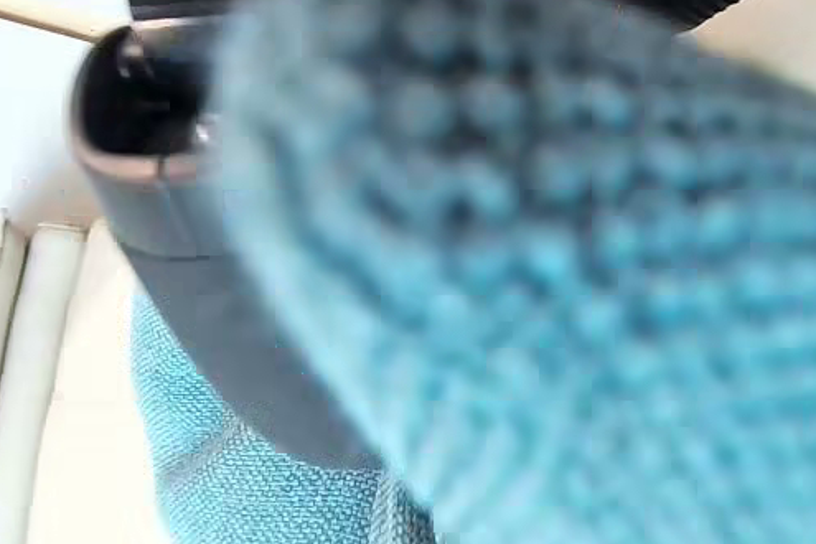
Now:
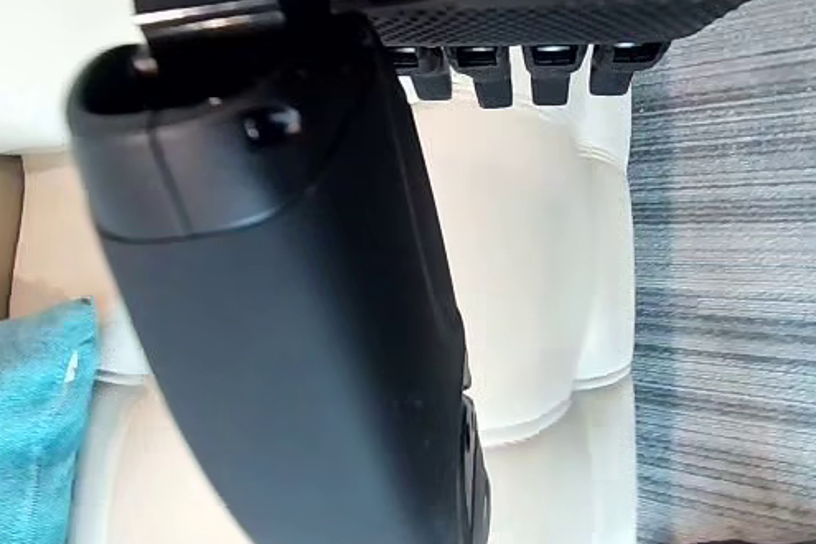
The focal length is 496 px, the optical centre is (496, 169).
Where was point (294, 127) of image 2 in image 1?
moved
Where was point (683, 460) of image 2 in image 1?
out of view
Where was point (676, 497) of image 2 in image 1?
out of view
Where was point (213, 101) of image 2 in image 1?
on the gripper
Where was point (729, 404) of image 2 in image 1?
out of view
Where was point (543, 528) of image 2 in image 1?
out of view
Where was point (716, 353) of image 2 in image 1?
out of view
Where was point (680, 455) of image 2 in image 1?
out of view
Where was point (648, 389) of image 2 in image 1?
out of view
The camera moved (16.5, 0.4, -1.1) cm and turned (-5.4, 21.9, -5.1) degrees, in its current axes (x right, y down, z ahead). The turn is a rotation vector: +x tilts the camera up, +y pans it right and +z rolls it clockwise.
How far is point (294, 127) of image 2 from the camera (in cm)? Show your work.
In image 1: it moved, so can't triangulate
Depth ≈ 4.6 cm
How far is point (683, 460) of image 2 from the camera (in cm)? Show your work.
In image 1: out of view, so can't triangulate
Depth ≈ 58.1 cm
